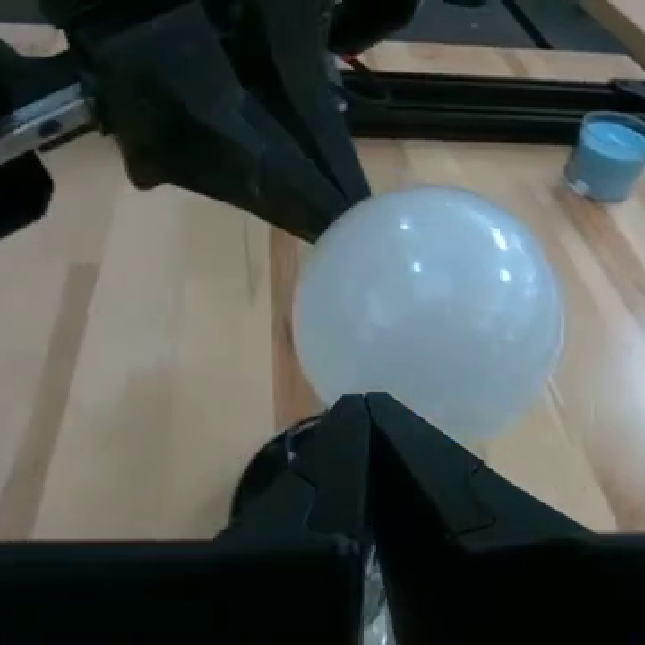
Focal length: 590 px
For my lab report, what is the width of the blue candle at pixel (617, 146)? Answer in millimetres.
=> 46 millimetres
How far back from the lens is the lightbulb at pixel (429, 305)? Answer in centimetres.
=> 12.2 centimetres
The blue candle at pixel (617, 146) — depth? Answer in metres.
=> 0.386 metres
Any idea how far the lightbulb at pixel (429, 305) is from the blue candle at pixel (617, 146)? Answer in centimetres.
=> 33.5 centimetres
